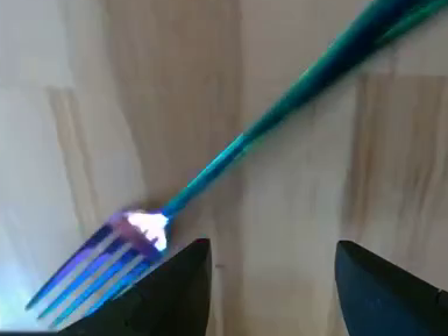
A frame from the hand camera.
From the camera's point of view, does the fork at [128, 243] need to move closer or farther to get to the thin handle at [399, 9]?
closer
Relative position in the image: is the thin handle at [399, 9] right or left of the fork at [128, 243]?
right
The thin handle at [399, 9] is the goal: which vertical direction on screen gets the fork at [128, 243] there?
up
